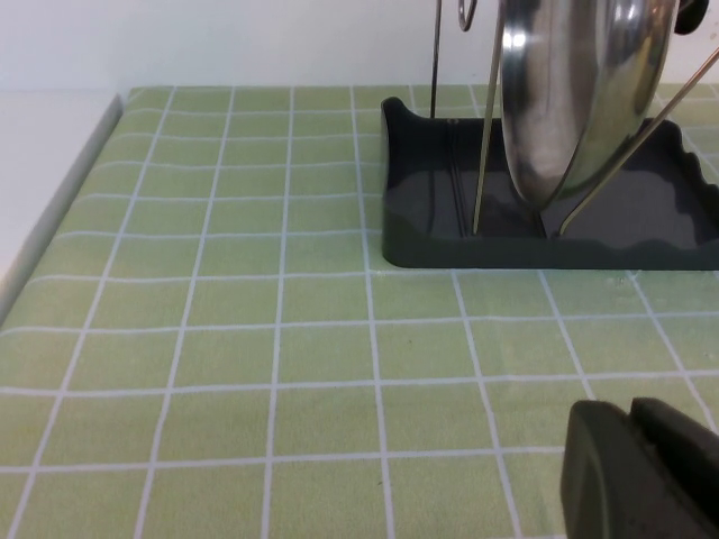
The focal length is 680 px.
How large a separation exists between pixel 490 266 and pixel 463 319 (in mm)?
48

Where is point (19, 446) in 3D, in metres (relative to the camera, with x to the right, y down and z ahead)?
(-0.152, 0.076, 0.310)

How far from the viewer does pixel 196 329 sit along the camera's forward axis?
365 millimetres

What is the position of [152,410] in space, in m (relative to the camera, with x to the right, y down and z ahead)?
(-0.096, 0.063, 0.324)

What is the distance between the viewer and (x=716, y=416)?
0.317 metres

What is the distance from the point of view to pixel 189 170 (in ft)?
1.626

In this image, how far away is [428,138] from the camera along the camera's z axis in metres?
0.515

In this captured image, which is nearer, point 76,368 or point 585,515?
point 585,515

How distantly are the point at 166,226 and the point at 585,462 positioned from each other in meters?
0.378

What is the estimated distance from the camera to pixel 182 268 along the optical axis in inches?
15.97

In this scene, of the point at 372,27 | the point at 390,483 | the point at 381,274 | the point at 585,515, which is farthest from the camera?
the point at 372,27

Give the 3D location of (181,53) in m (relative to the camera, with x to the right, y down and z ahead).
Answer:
(-0.150, -0.194, 0.588)

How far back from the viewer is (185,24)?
0.571m

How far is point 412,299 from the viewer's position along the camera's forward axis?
38.2cm

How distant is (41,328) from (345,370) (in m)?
0.168

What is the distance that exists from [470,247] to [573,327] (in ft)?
0.236

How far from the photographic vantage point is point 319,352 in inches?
13.81

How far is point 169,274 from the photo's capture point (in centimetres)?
40.2

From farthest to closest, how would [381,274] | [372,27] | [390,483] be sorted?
1. [372,27]
2. [381,274]
3. [390,483]

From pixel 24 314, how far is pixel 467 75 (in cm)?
40.7

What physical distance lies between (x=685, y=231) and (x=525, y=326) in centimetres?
14.5

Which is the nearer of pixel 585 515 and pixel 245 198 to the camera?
pixel 585 515

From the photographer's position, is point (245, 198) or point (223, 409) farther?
point (245, 198)
